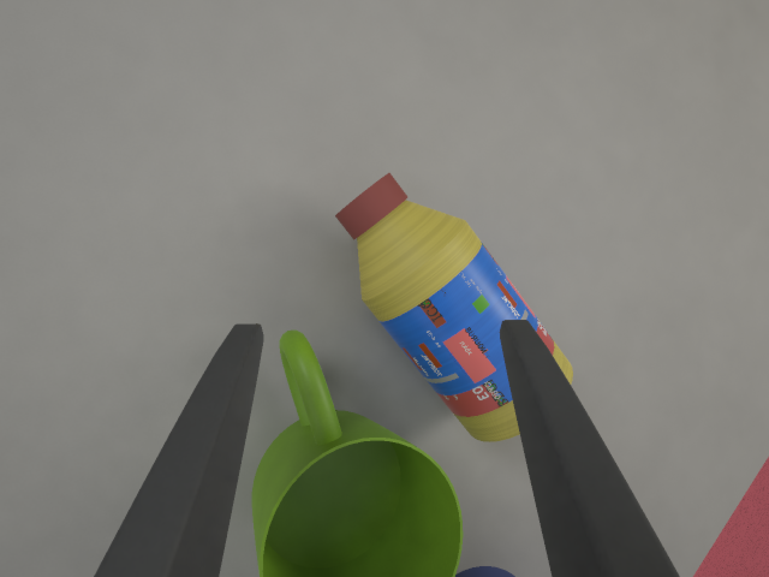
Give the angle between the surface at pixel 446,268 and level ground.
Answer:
roughly 6 deg
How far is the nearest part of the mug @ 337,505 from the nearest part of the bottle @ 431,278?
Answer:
roughly 2.5 cm
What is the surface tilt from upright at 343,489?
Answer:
roughly 90 deg
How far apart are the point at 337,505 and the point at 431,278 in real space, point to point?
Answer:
roughly 11.6 cm
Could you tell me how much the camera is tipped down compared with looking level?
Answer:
roughly 70 deg
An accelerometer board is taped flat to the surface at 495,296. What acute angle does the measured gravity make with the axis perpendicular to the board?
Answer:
roughly 16 deg
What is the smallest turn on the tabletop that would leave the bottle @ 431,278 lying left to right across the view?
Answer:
roughly 50 deg
